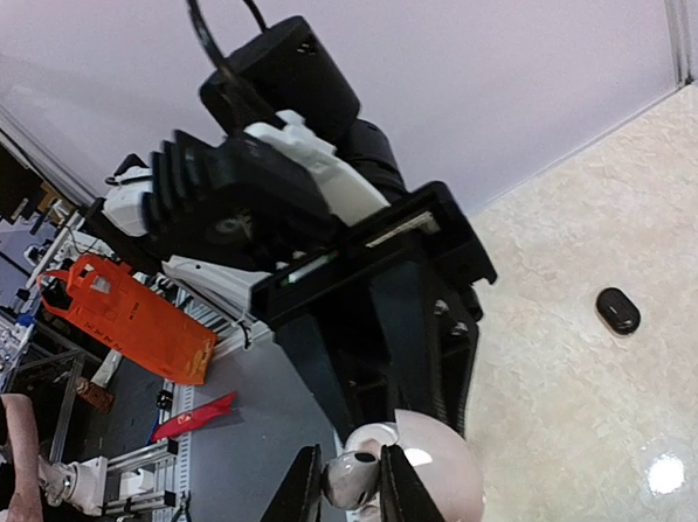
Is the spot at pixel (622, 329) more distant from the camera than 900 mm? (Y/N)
N.
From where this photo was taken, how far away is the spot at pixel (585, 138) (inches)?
About 24.0 in from the camera.
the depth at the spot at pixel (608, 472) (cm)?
Depth: 31.4 cm.
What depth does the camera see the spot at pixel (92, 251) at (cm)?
I'd say 73.0 cm.
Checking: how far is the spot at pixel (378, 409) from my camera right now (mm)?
Approximately 164 mm.
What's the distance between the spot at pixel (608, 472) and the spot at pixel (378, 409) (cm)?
About 33.7 cm, straight-line.
